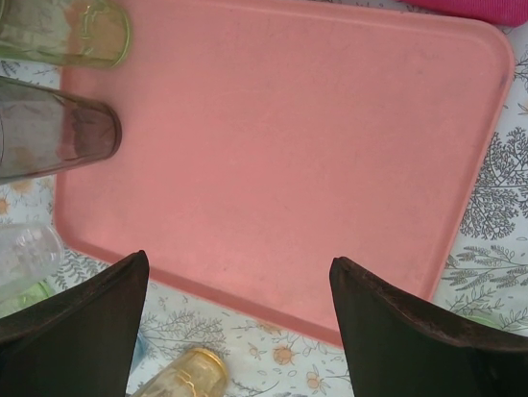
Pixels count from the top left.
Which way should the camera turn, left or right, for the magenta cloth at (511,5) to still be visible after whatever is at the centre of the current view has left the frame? right
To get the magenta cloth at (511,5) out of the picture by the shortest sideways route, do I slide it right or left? right
